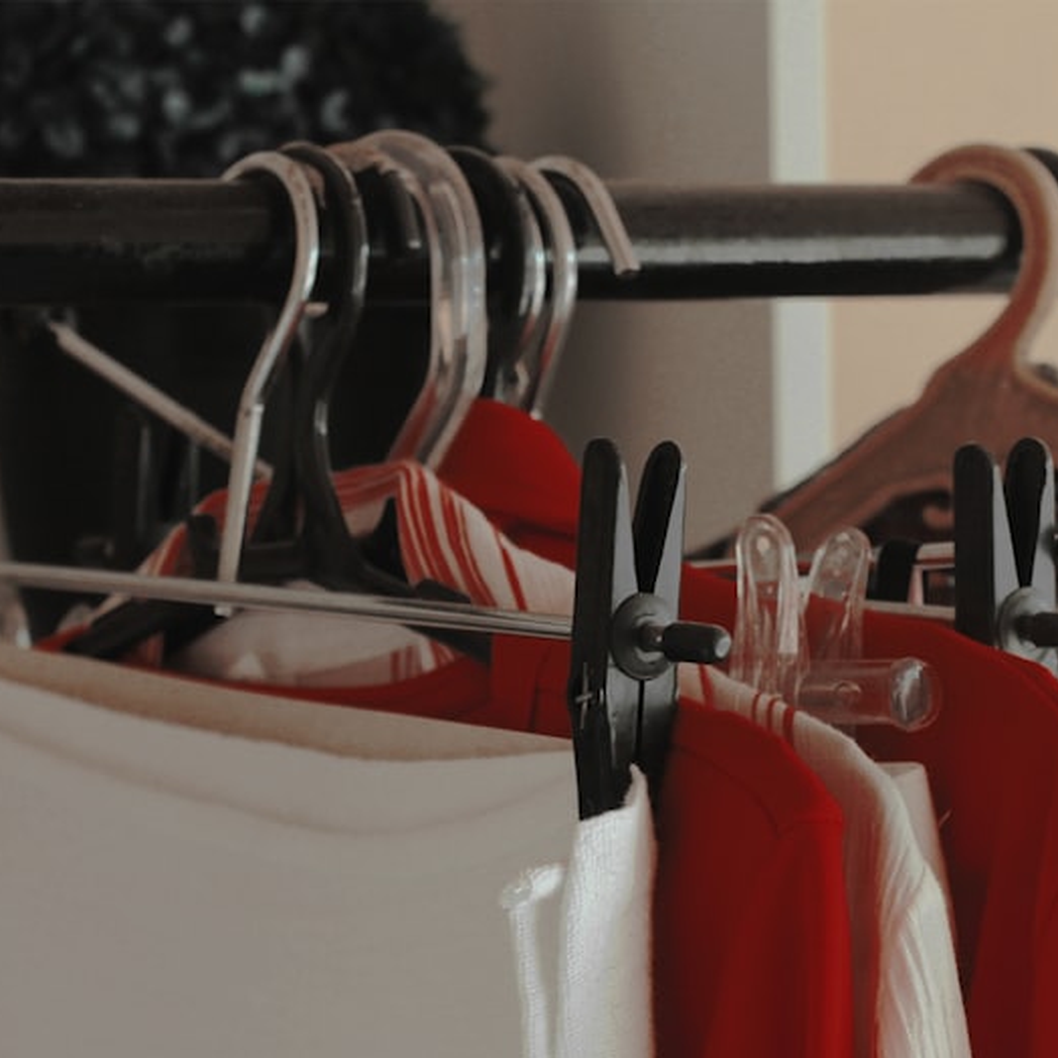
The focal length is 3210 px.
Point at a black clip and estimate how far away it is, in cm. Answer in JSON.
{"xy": [628, 624], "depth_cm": 67.8}
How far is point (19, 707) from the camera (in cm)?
78.6
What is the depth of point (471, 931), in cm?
70.5
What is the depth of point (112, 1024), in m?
0.789
